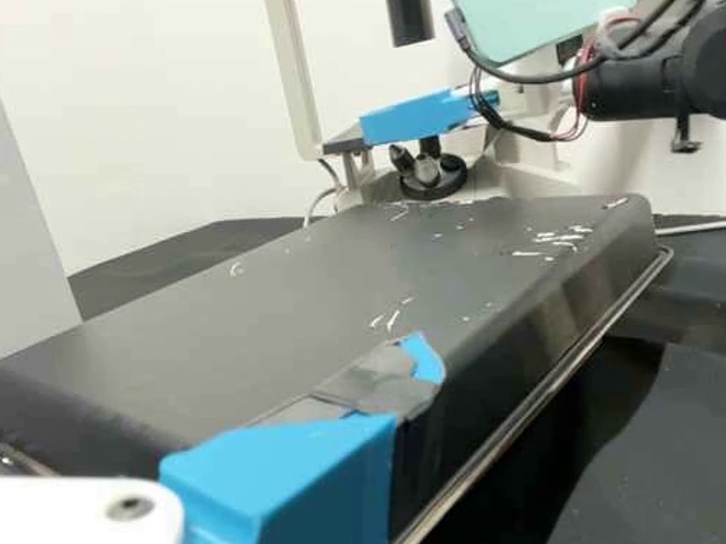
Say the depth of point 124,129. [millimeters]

about 1111 millimeters

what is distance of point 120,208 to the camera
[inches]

about 43.8 inches

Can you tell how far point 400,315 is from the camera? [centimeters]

about 31.0 centimeters

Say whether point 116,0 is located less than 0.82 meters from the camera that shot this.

no

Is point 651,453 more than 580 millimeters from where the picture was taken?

no

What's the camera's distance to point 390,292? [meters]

about 0.342 meters

